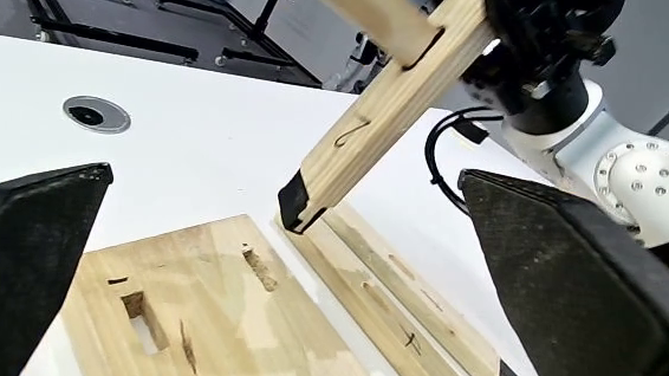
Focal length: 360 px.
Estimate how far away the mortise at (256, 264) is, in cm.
25.7
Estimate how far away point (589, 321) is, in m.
0.055
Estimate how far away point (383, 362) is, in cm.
27.5
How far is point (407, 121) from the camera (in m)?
0.201
